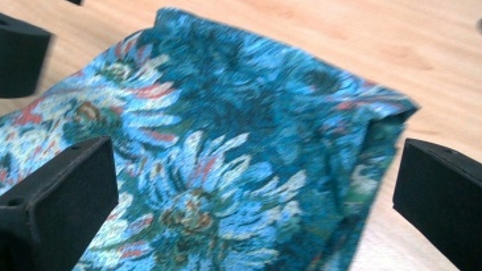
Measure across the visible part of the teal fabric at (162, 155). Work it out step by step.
Physical size ≈ 18.8 cm
Edge pixels: (34, 101), (357, 239)
Size in pixels = √((357 − 34)² + (239 − 101)²) = 351 px
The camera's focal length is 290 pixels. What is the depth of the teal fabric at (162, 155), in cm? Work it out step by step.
Depth = focal length × physical size / size in pixels = 290 × 18.8 / 351 = 15.5 cm
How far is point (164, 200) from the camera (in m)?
0.150
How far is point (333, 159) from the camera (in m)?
0.129
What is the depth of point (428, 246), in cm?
14.4
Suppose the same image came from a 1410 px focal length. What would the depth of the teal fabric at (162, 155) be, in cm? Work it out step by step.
Depth = focal length × physical size / size in pixels = 1410 × 18.8 / 351 = 75.5 cm
